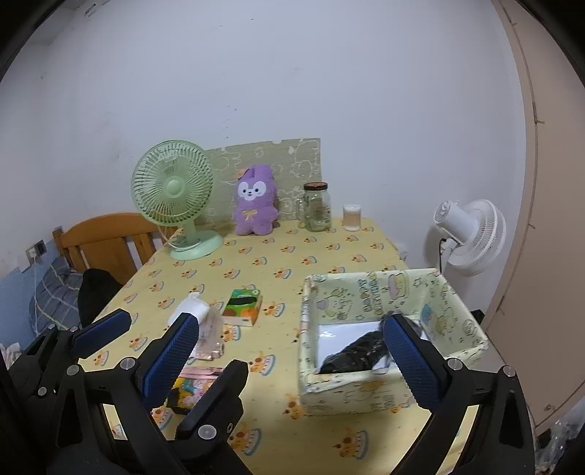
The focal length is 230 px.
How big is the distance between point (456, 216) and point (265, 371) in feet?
2.289

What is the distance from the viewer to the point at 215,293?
0.439 metres

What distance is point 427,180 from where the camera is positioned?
2.291 ft

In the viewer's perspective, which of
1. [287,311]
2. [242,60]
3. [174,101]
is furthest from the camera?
[174,101]

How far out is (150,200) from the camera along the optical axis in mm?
449

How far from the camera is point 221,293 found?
43.7 cm

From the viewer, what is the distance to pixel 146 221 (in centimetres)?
75.8

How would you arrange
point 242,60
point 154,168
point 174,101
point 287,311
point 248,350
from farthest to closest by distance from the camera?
point 174,101 → point 242,60 → point 154,168 → point 287,311 → point 248,350

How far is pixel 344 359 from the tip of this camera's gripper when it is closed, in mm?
137

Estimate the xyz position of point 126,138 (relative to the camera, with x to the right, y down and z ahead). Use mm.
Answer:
(-643, -445, 623)

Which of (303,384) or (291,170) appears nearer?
(303,384)

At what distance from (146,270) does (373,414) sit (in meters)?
0.622

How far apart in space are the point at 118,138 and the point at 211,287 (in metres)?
0.758

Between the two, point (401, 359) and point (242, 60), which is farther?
point (242, 60)

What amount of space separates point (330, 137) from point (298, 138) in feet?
0.342

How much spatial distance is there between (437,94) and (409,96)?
0.131 meters

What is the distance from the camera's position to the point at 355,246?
0.568m

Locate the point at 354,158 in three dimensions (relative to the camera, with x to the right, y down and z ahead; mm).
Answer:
(211, -311, 683)

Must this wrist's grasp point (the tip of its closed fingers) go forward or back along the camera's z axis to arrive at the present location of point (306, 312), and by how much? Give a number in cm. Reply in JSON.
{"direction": "forward", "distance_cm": 10.2}

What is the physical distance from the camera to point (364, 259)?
506 millimetres

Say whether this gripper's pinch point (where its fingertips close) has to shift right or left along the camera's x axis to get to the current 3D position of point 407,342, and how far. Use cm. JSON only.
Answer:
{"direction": "right", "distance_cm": 4.9}

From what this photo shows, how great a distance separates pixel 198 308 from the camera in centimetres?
31.7

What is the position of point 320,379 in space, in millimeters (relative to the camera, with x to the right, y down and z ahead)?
(23, 102, 159)

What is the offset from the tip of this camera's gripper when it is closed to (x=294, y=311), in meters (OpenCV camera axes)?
(0.005, 0.065, 0.250)

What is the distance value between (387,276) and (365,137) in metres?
0.562

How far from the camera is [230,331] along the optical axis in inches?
13.46

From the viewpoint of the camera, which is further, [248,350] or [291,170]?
[291,170]
